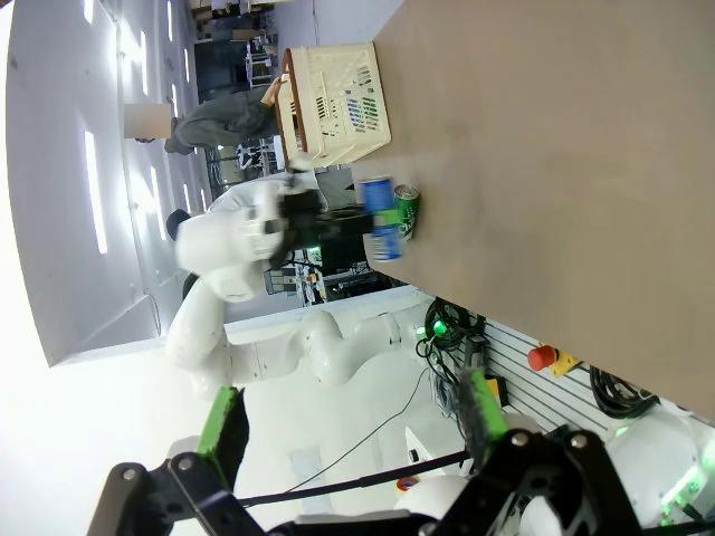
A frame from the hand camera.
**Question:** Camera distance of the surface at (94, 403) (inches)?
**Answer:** 66 inches

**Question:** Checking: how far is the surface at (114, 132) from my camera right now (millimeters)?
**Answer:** 3045 millimeters

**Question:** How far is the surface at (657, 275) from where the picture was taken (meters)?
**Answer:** 0.31 meters

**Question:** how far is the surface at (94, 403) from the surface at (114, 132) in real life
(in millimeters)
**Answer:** 2538 millimeters

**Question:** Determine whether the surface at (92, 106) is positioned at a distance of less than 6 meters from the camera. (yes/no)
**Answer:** yes

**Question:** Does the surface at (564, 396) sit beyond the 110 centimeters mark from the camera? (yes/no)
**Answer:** no

